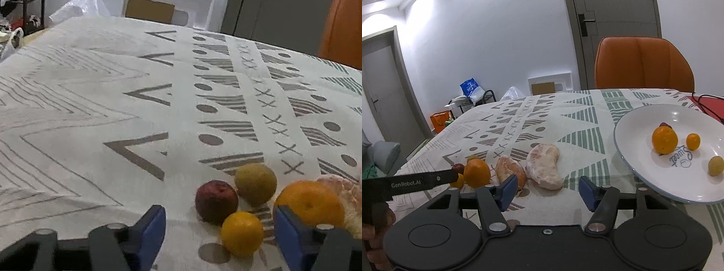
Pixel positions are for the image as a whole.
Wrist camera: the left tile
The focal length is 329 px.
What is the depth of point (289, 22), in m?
1.632
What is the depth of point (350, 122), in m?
0.325
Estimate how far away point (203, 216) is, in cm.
18.8
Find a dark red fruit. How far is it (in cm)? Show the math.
Position in the image: (216, 202)
Edge pixels: (199, 216), (231, 186)
Size in the image = √((231 − 199)² + (216 − 186)²) = 44 px
True size ≈ 2.6 cm
Depth = focal length × true size / size in the image = 329 × 2.6 / 44 = 19.4 cm
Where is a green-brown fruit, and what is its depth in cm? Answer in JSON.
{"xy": [256, 183], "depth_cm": 20.3}
